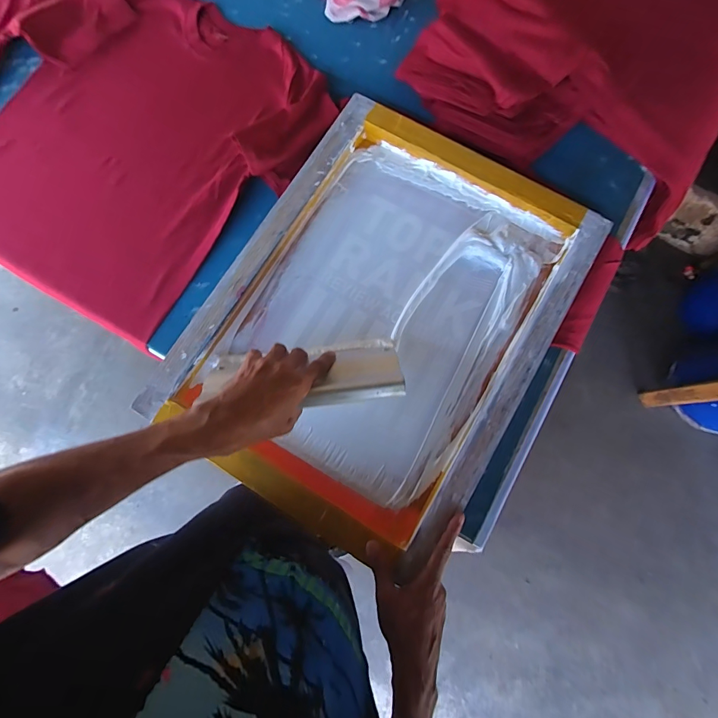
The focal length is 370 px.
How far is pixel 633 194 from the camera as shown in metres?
0.62

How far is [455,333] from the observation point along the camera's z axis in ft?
1.86

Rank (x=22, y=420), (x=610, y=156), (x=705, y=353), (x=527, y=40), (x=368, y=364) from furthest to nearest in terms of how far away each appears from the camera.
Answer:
(x=22, y=420) → (x=705, y=353) → (x=610, y=156) → (x=527, y=40) → (x=368, y=364)

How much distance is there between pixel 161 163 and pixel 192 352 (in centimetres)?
34.4

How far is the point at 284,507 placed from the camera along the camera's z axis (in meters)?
0.50

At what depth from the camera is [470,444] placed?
50.8 centimetres

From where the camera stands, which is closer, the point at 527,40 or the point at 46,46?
the point at 527,40

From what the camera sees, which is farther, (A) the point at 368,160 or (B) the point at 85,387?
(B) the point at 85,387

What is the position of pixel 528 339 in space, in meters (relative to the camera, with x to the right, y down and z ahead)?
(0.243, -0.028, 0.536)

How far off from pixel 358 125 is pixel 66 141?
496mm

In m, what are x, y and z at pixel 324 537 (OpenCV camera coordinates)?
(-0.045, 0.233, 0.486)

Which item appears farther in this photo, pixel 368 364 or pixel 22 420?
pixel 22 420

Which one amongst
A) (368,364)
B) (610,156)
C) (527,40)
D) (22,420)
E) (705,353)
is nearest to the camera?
(368,364)

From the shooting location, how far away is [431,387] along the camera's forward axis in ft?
1.79

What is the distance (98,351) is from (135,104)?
45.10 inches

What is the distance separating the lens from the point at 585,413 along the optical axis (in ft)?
5.32

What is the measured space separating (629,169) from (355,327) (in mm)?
537

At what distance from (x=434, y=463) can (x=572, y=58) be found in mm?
628

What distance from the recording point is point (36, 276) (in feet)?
1.94

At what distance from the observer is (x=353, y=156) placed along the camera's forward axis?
628 mm

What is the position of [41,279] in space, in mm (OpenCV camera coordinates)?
(-503, -126, 592)

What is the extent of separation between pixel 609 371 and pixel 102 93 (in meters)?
1.84

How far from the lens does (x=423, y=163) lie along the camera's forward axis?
2.039 ft
